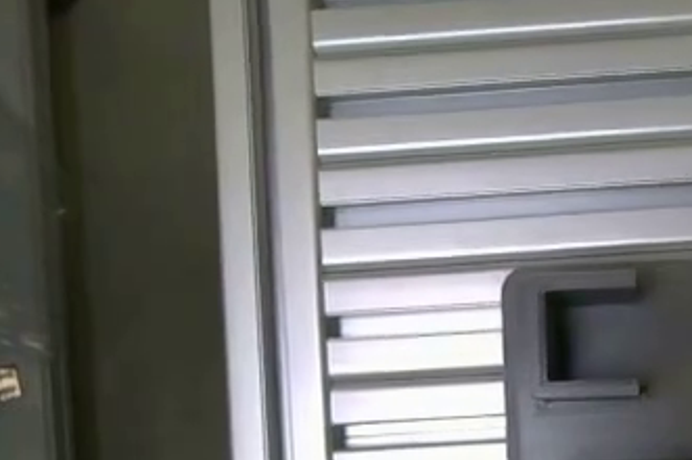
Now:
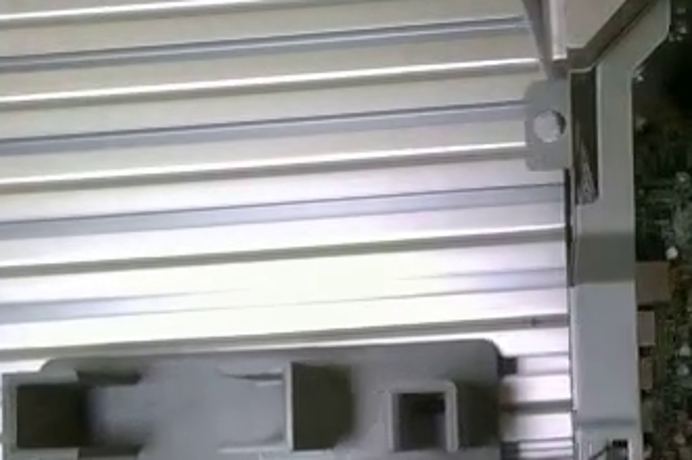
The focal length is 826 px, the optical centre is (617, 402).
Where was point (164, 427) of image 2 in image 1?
[682, 359]
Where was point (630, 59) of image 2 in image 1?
out of view
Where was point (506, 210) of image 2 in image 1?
out of view
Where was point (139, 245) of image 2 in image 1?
[629, 118]
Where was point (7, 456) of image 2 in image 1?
[540, 391]
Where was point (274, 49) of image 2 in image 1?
out of view
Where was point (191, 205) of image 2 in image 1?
out of view
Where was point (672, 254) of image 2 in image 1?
out of view
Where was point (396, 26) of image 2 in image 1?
out of view
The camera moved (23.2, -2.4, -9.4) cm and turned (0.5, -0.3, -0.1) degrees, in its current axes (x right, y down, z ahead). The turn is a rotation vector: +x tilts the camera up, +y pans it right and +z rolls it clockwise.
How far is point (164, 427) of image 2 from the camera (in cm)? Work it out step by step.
Same point in image 1: (682, 359)
Lens distortion: small
Corrected for the turn = (682, 359) rotated by (-0.5, 0.3, 0.1) degrees = (686, 366)
Disparity in x = 686 - 164 = 522 px
Pixels from centre = 686 - 617 = 69 px
Depth = (focal length * move right - pixels from centre * move ahead) / disparity = (826 * 23.2 - 69 * (-9.4)) / 522 = (19163.2 - (-648.6)) / 522 = 19811.8 / 522 = 38.0 cm
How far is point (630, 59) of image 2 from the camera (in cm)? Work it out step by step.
Same point in image 1: out of view, so can't triangulate
Depth ~ 22.5 cm
